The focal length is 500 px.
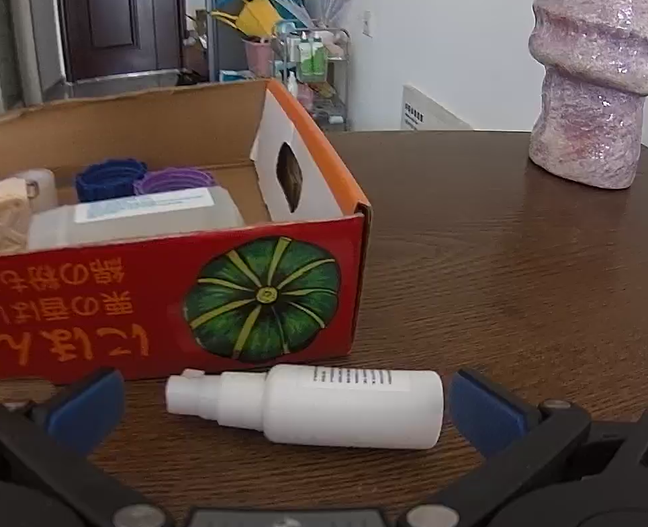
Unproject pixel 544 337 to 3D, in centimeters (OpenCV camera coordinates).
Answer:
(11.0, 3.7, 23.1)

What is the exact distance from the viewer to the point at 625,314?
0.247 meters

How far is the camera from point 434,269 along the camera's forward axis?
279 mm

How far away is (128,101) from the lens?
1.114ft

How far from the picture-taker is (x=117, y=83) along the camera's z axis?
391.0 centimetres

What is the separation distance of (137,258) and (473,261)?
197 millimetres

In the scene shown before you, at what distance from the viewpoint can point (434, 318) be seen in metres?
0.243

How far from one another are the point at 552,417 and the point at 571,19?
0.367 m

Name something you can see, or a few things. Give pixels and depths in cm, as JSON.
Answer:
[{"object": "translucent container", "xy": [136, 216], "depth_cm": 18.0}, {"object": "white spray bottle", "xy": [321, 406], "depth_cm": 16.3}]

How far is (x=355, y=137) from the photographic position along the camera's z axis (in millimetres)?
467

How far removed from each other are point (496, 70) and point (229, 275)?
0.912 metres

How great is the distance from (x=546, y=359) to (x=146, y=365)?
180mm

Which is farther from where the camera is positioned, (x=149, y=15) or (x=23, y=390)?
(x=149, y=15)

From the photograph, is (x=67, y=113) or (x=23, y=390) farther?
(x=67, y=113)

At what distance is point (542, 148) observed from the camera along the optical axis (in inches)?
16.41

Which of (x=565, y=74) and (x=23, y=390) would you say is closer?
(x=23, y=390)

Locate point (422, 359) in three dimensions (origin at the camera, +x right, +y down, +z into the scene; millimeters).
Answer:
(44, 43, 219)

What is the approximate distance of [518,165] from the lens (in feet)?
1.397
